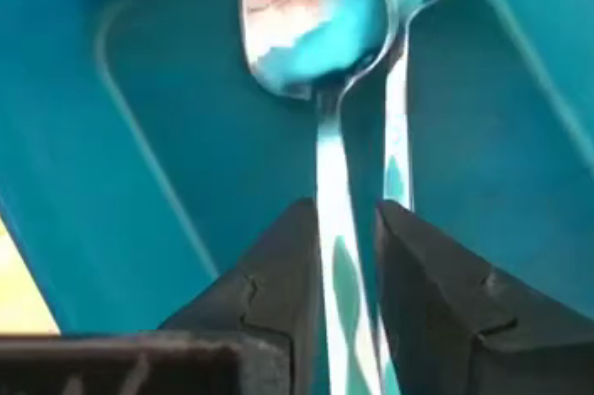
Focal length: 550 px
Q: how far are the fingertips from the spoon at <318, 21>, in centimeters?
~4.5 cm
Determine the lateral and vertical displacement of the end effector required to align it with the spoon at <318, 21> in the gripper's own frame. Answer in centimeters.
0.5 cm to the left / 3.5 cm up
